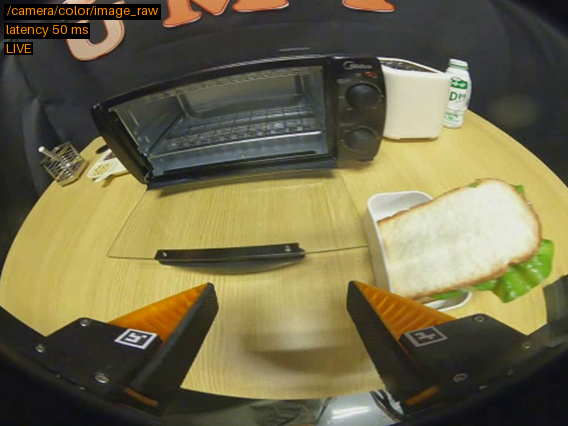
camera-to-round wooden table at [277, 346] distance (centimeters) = 20.4
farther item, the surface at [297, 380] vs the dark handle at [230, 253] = dark handle at [230, 253]
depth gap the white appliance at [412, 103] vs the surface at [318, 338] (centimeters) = 11.2
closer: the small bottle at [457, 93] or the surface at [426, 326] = surface at [426, 326]
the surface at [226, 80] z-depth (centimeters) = 23.7
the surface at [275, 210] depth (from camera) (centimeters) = 31.6
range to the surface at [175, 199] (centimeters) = 36.1
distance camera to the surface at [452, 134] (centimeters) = 37.7
